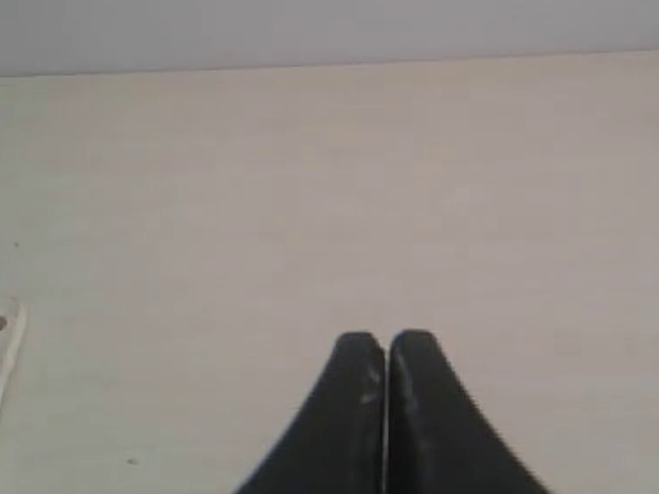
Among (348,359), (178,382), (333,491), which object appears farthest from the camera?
(178,382)

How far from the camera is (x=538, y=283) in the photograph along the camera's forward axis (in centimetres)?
44.7

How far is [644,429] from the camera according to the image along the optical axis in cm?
36.6

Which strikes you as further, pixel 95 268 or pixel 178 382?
pixel 95 268

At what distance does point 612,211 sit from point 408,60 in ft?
0.807

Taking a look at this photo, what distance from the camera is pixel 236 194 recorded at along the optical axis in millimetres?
530

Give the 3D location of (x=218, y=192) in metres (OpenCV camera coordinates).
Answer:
(-0.067, -0.034, 0.533)

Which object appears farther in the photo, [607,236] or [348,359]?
[607,236]

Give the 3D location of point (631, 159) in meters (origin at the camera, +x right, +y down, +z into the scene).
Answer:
(0.193, -0.056, 0.540)

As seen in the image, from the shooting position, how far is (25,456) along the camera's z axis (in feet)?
1.238

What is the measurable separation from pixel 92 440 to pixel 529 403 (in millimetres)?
186

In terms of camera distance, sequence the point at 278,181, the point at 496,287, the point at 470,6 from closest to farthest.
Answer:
the point at 496,287 < the point at 278,181 < the point at 470,6

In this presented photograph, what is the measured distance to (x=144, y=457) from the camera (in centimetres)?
37.2

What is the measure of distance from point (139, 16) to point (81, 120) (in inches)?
4.06

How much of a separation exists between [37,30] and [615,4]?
44.8 centimetres

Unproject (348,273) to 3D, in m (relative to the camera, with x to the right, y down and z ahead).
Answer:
(0.010, 0.014, 0.463)

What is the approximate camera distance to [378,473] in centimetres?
9.7

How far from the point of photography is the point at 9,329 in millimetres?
441

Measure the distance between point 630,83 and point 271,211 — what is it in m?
0.299

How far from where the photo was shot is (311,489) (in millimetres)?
82

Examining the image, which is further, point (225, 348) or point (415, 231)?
point (415, 231)

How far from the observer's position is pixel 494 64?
26.22 inches

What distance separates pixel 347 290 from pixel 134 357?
10.8cm
